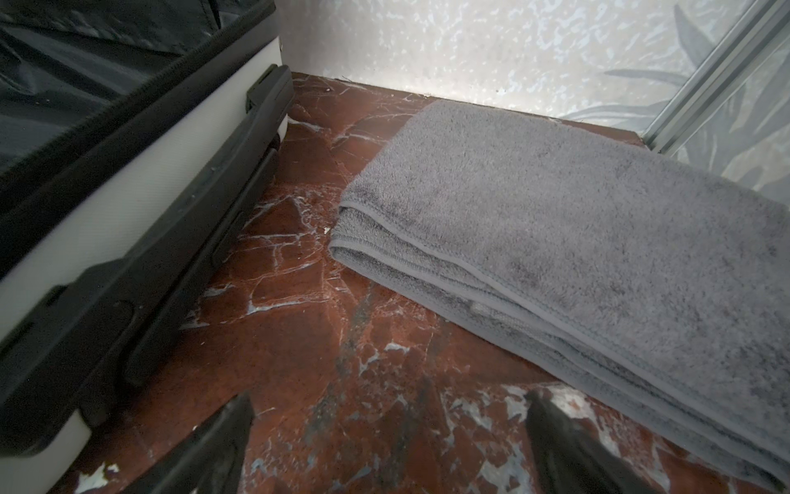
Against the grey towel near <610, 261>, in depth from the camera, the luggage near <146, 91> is closer.
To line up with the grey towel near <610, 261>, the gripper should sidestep right.
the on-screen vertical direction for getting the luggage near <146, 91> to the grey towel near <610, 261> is down
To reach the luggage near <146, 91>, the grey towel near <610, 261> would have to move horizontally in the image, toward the left.
